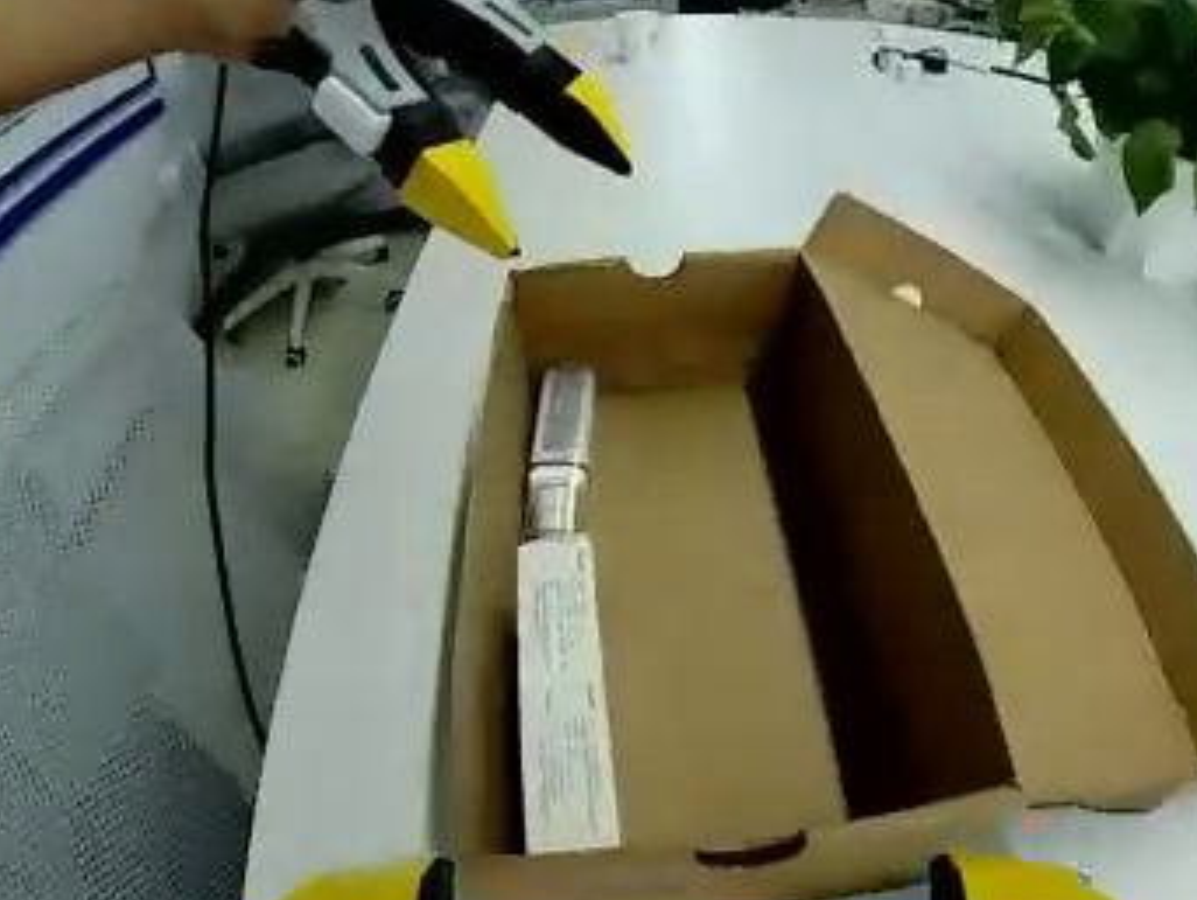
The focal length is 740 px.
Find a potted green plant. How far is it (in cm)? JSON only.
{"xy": [1195, 85], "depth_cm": 38.1}
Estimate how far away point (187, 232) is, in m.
1.670
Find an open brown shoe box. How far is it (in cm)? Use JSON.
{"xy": [1069, 642], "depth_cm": 24.3}
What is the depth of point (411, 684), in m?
0.300
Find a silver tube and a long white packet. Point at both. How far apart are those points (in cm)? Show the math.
Silver tube: pixel (558, 432), depth ≈ 35.5 cm
Long white packet: pixel (561, 688), depth ≈ 22.7 cm
Gap across the image ≈ 10.2 cm
Depth gap = 35.5 − 22.7 = 12.8 cm
Distance = √(gap across the image² + depth gap²) = √(10.2² + 12.8²) = 16.4 cm
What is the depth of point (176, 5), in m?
0.193
